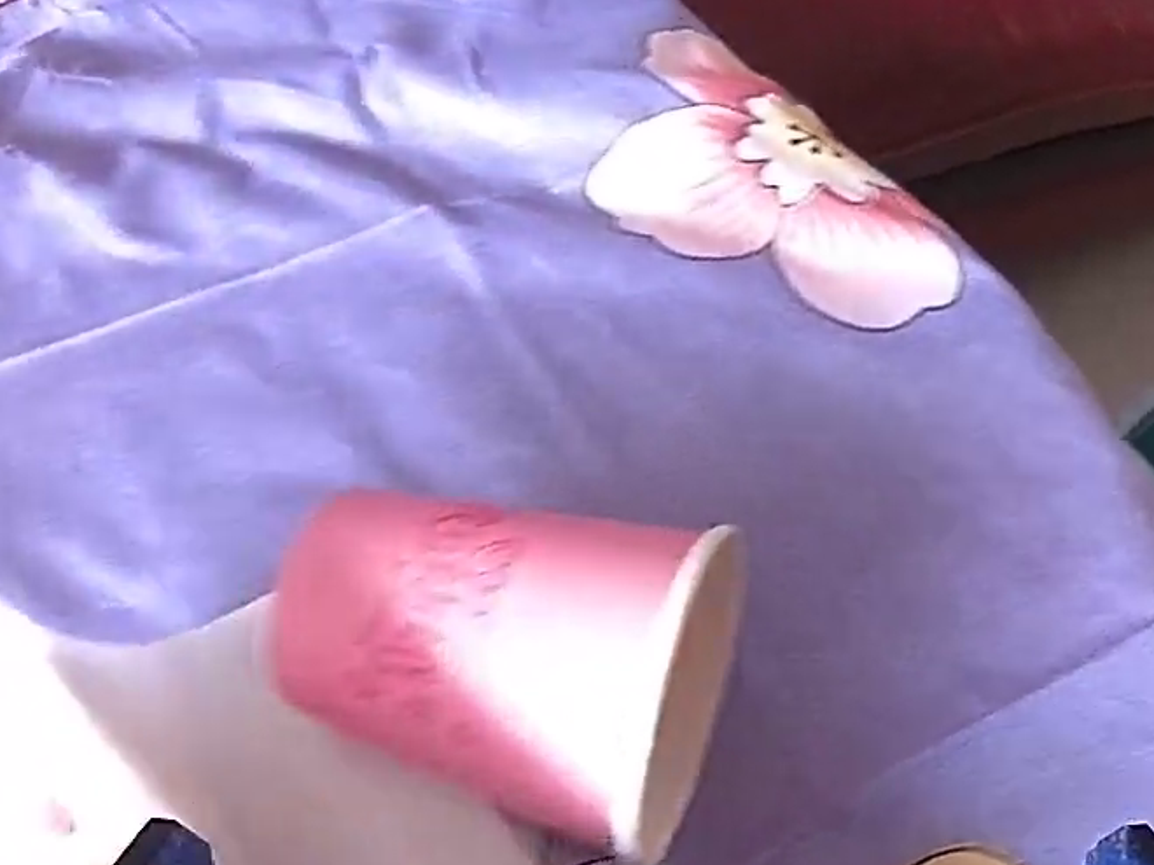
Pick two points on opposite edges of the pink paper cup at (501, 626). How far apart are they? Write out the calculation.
Actual size ≈ 5.5 cm
Edge pixels: (460, 785), (531, 513)
Apparent size = sqrt((531 - 460)^2 + (785 - 513)^2) = 281 px
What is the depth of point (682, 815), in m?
0.23
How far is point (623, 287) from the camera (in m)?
0.33
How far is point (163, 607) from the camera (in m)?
0.26
